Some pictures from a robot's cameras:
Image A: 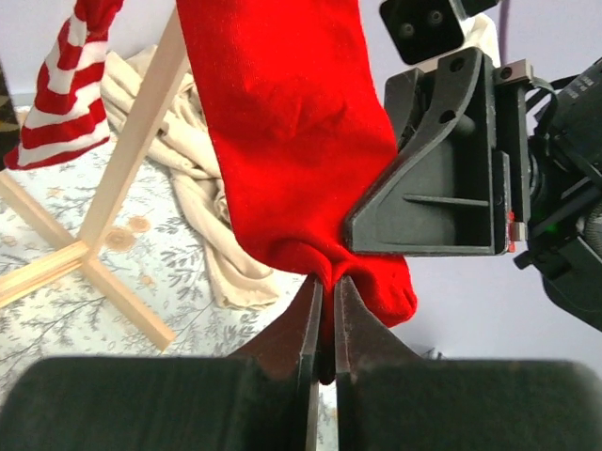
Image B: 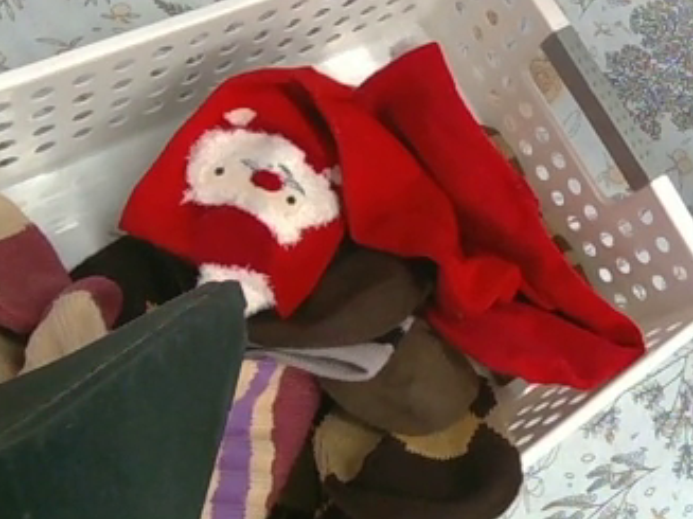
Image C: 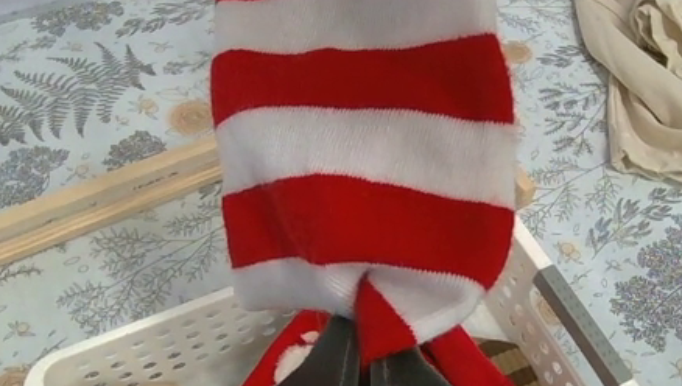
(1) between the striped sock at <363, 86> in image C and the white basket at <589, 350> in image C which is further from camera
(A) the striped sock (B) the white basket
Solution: (B) the white basket
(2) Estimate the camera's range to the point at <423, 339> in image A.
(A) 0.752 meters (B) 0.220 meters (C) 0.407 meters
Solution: (A) 0.752 meters
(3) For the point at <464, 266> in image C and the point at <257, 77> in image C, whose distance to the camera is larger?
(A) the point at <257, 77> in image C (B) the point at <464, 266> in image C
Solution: (A) the point at <257, 77> in image C
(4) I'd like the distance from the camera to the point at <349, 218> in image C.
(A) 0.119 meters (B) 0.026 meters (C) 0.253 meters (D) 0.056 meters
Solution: (A) 0.119 meters
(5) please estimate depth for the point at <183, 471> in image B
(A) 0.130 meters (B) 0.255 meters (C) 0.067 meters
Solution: (A) 0.130 meters
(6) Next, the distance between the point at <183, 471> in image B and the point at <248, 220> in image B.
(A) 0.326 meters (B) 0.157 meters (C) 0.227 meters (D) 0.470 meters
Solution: (C) 0.227 meters
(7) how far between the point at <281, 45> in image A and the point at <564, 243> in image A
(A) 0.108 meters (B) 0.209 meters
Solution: (B) 0.209 meters
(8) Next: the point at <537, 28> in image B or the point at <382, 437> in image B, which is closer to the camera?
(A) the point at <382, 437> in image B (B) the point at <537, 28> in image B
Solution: (A) the point at <382, 437> in image B
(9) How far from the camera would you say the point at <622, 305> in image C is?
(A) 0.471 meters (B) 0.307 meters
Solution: (A) 0.471 meters
